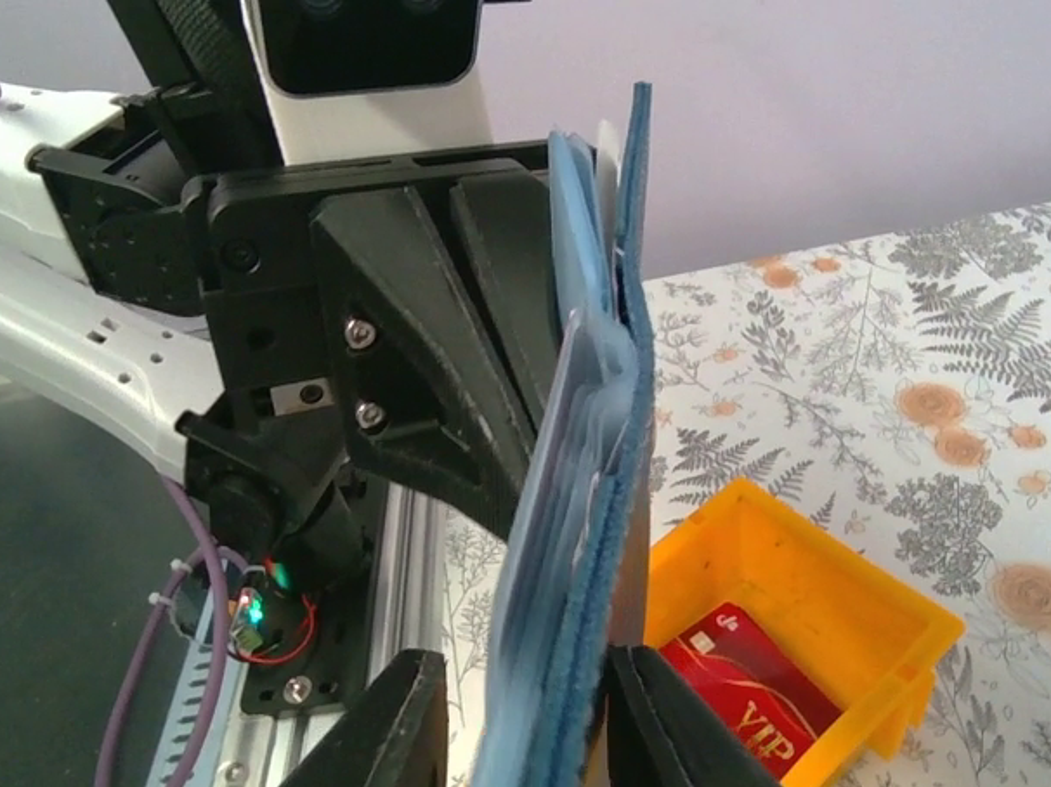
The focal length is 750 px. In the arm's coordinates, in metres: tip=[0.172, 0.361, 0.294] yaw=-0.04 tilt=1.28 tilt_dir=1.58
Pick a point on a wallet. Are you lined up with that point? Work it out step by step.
Wallet: pixel (585, 520)
Where the gripper would land if lowered straight down: below the image
Offset right in the image ~ 0.010 m
Offset up in the image ~ 0.006 m
Image right, in the arm's axes = (cos(yaw), sin(yaw)) = (cos(-0.04), sin(-0.04)) = (0.999, -0.040)
Image up, in the arm's axes = (-sin(yaw), cos(yaw)) = (0.040, 0.999)
Move = offset right * image right + offset up * image up = 0.010 * (0.999, -0.040) + 0.006 * (0.040, 0.999) = (0.010, 0.006) m
New position = tip + move = (0.172, 0.361) + (0.010, 0.006) = (0.182, 0.367) m
Distance to move = sqrt(0.010**2 + 0.006**2) = 0.012 m
Lined up (within 0.02 m)? 0.012 < 0.02, so yes
